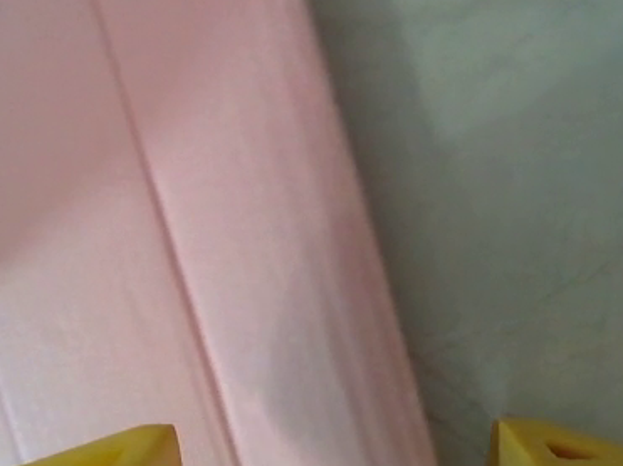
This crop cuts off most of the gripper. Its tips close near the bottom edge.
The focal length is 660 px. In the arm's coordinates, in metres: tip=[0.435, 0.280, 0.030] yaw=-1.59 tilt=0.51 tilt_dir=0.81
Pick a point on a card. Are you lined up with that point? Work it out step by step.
Card: at (281, 312)
Where the gripper would land: (365, 418)
Gap right in the image ≈ -0.014 m
Gap up in the image ≈ 0.017 m
Image right, in the arm's axes = (cos(yaw), sin(yaw)) = (cos(-1.59), sin(-1.59)) = (-0.019, -1.000)
Image up, in the arm's axes = (-sin(yaw), cos(yaw)) = (1.000, -0.019)
Move = gap right * image right + gap up * image up = -0.014 * (-0.019, -1.000) + 0.017 * (1.000, -0.019) = (0.017, 0.014) m
New position = tip + move = (0.435, 0.280) + (0.017, 0.014) = (0.452, 0.294) m
Length of the move = sqrt(0.017^2 + 0.014^2) = 0.022 m
Lined up (within 0.02 m)? 0.022 >= 0.02, so no
